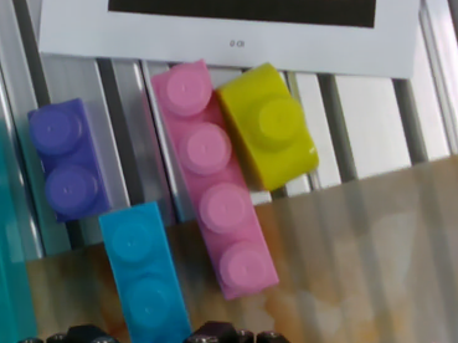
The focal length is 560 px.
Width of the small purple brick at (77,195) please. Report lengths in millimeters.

30 millimeters

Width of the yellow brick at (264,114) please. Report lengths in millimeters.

34 millimeters

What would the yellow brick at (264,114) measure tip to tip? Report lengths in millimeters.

59 millimeters

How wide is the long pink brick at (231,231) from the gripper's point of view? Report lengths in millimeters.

29 millimeters

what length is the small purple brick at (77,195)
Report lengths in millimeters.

61 millimeters

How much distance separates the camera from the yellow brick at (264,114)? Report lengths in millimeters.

267 millimeters

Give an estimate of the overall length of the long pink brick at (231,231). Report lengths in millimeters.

122 millimeters

